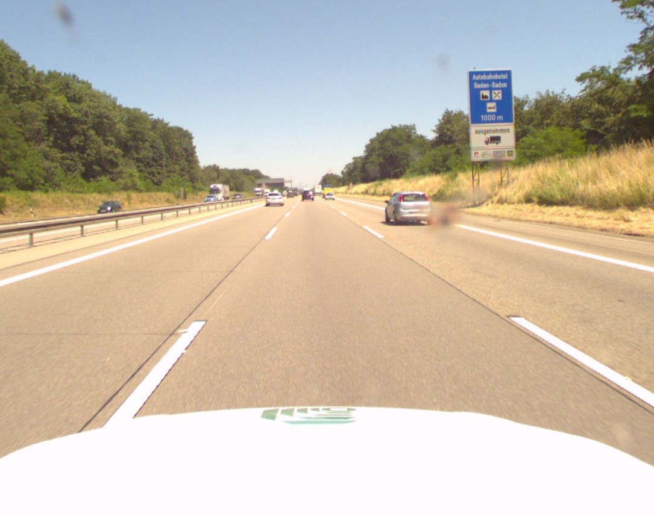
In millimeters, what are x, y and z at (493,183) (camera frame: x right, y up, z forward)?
(11861, 5397, 42269)

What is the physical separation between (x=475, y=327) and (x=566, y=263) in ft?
20.4

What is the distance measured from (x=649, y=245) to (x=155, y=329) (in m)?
13.4

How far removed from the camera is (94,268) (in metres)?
11.9

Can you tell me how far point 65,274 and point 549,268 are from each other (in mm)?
9189

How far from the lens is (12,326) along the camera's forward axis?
6765 mm

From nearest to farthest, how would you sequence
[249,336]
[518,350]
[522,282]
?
[518,350]
[249,336]
[522,282]

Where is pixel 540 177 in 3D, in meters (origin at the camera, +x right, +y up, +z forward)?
(12.20, 4.66, 33.96)

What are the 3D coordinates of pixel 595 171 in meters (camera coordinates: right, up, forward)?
(12.46, 4.08, 27.65)

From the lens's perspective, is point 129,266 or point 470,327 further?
point 129,266

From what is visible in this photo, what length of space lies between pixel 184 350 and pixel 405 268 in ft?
21.1

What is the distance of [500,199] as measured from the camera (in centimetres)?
3732

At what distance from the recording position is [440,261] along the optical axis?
1260 cm

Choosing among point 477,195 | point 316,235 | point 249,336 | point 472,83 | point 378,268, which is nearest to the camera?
point 249,336

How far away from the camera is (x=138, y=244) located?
17.2 metres

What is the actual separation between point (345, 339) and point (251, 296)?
2845 mm

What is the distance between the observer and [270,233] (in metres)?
21.2

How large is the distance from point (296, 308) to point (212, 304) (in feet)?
3.93

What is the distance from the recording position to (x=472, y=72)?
37979mm

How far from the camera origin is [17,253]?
49.6ft

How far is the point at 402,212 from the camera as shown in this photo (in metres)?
23.8

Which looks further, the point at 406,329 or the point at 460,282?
the point at 460,282
